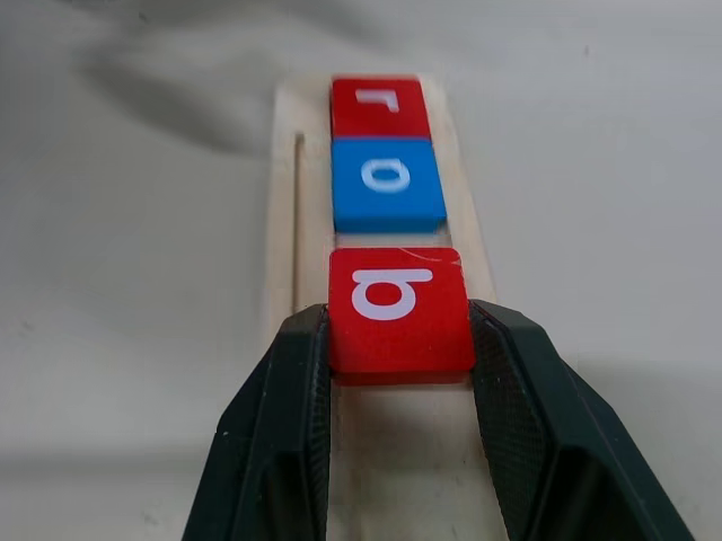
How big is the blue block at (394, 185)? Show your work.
Actual size ≈ 3.1 cm
Opposite edges: (333, 185), (440, 185)
Size in the image = 440 − 333 = 107 px
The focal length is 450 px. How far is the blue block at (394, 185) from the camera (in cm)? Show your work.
Depth = focal length × actual size ÷ size in the image = 450 × 3.1 ÷ 107 = 13.0 cm
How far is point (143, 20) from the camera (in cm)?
17.9
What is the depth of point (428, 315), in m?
0.093
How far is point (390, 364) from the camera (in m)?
0.087
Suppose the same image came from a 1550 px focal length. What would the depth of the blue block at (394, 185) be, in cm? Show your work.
Depth = focal length × actual size ÷ size in the image = 1550 × 3.1 ÷ 107 = 44.9 cm
